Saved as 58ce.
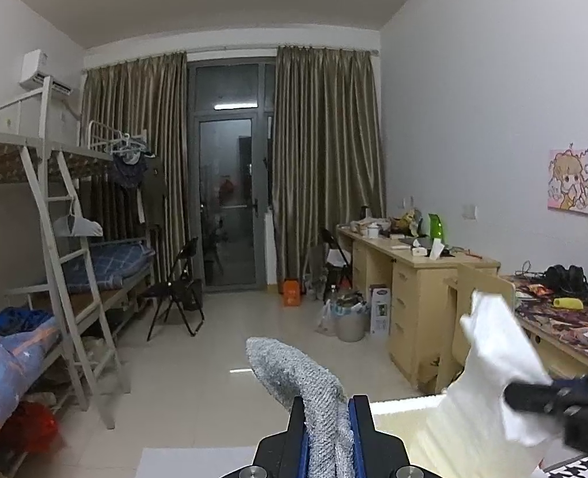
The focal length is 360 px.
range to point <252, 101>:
3.8 meters.
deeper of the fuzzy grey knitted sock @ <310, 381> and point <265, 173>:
Point <265, 173>.
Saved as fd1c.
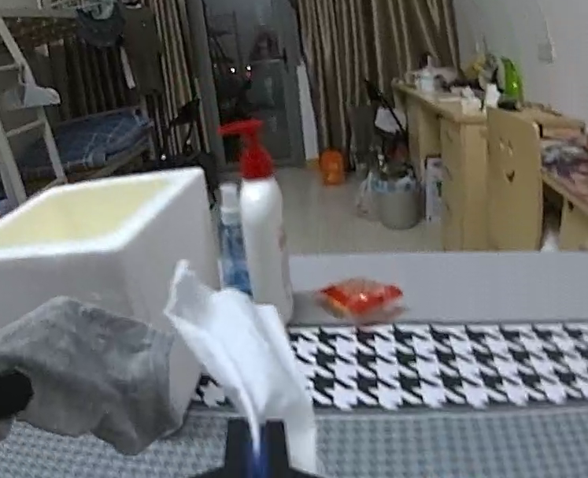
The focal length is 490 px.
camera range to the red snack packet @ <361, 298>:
0.5 meters.
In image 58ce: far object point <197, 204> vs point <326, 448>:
Point <197, 204>.
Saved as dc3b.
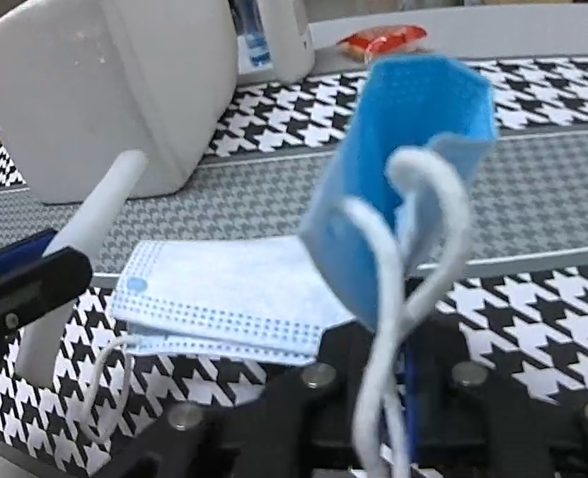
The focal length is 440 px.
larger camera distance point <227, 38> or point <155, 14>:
Point <227, 38>.
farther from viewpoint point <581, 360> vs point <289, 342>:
Point <581, 360>.
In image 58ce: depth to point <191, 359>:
2.3 meters.
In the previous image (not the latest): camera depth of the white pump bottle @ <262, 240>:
0.4 meters.
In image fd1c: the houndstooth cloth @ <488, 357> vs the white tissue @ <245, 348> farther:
The houndstooth cloth.
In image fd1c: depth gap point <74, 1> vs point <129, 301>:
2.6 meters.
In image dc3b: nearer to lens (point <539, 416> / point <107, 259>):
Point <539, 416>.
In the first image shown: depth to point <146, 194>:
3.2 meters.
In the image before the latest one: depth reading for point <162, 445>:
0.3 meters.
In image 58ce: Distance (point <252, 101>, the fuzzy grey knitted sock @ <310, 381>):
4.1 meters.
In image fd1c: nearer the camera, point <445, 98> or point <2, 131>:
Point <2, 131>.
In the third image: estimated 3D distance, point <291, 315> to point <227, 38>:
0.3 meters.
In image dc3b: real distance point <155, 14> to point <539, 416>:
0.3 meters.
